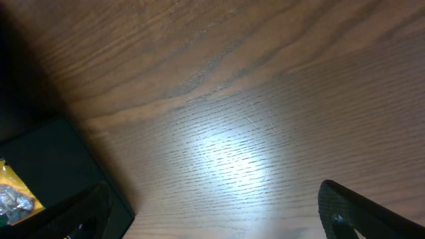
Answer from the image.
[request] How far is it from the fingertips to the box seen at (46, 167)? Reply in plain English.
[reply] The box seen at (46, 167) lies roughly 214 millimetres from the fingertips.
